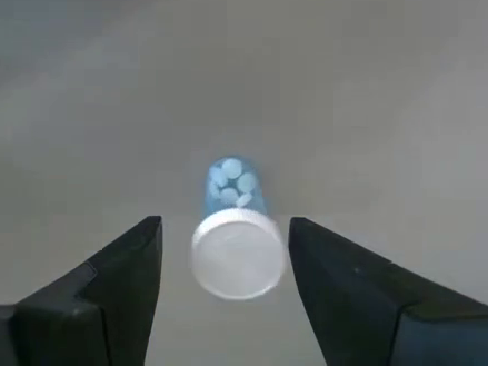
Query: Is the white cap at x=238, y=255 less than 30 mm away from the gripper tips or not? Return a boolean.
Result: true
